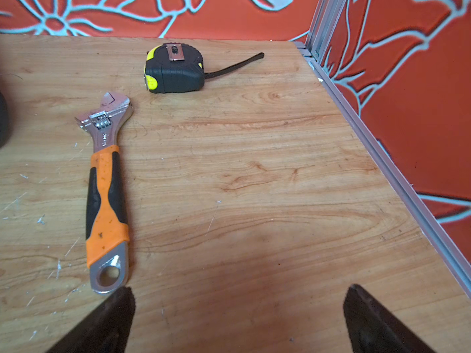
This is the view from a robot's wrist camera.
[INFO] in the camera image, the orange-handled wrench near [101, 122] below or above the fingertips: above
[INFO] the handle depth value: 17.3 cm
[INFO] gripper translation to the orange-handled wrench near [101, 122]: 14.9 cm to the left, 2.6 cm up, 17.0 cm forward
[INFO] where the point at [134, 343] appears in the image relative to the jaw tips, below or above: below
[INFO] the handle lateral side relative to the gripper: left
